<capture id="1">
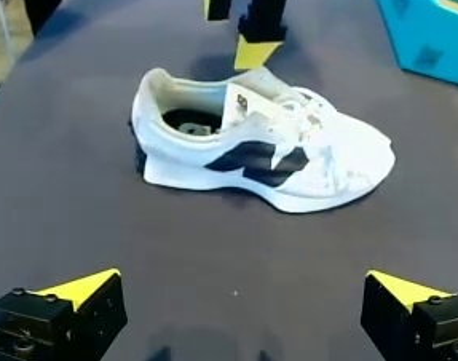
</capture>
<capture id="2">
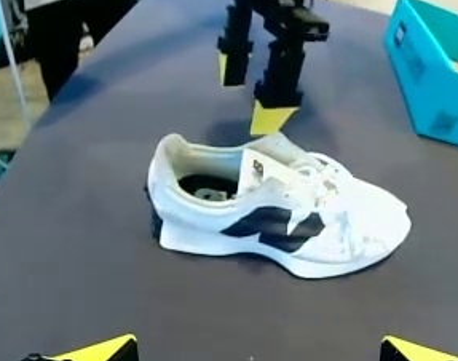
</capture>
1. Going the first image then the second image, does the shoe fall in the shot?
yes
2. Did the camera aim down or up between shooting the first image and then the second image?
up
